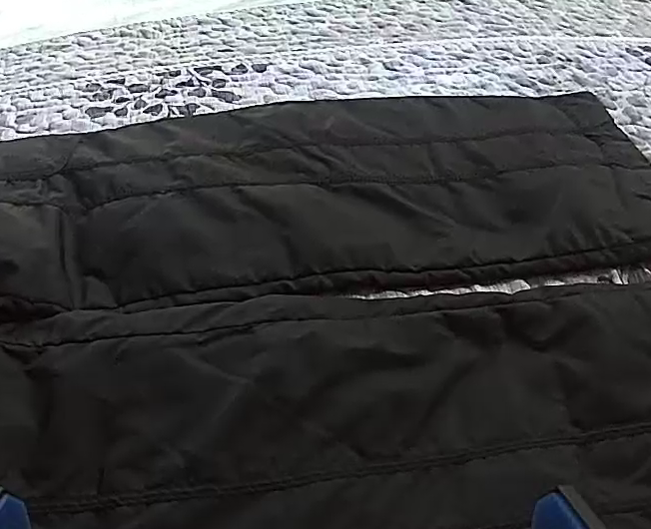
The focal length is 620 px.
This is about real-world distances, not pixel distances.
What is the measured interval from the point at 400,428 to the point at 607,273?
189 millimetres

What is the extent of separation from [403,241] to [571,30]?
0.46m

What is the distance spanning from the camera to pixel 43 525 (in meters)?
0.26

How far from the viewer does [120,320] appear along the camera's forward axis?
0.34 metres

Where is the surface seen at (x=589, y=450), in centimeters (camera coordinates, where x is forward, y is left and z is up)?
(29.2, -14.1, -9.5)

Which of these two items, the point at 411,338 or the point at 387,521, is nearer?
the point at 387,521

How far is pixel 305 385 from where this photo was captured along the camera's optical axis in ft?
1.03

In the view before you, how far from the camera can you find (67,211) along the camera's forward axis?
41.1 cm

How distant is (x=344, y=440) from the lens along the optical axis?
29.7cm

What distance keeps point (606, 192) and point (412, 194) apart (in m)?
0.15

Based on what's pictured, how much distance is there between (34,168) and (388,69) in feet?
1.15

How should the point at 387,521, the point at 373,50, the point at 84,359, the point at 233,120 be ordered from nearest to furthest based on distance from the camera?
the point at 387,521, the point at 84,359, the point at 233,120, the point at 373,50

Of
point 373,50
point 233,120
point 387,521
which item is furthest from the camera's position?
point 373,50

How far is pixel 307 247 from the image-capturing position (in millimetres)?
381

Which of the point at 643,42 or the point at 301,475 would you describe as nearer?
the point at 301,475

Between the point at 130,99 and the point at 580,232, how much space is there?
42.3cm

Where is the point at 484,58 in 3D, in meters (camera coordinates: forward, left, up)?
(0.610, -0.170, 0.220)

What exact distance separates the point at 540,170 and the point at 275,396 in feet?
0.87

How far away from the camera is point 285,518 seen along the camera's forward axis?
0.27 m

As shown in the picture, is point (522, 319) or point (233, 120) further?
point (233, 120)

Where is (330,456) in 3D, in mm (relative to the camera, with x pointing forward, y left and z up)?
(291, -3, -94)

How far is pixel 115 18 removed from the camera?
2.415 feet

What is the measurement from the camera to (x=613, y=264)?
383 millimetres
